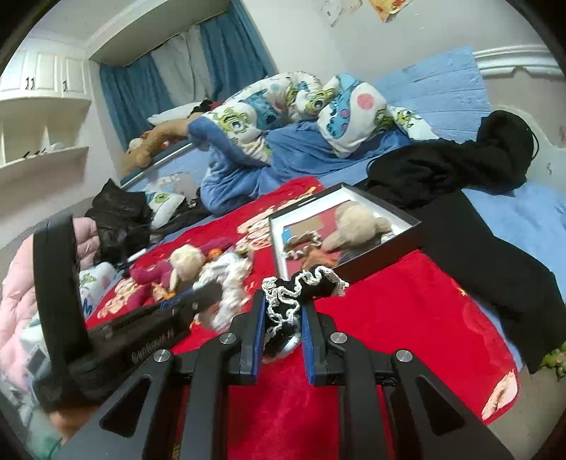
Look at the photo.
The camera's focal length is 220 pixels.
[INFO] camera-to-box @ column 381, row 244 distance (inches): 10
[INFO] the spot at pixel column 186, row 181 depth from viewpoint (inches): 57
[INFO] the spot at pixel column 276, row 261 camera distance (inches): 14
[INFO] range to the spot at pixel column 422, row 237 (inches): 10
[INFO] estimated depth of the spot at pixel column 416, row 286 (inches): 8
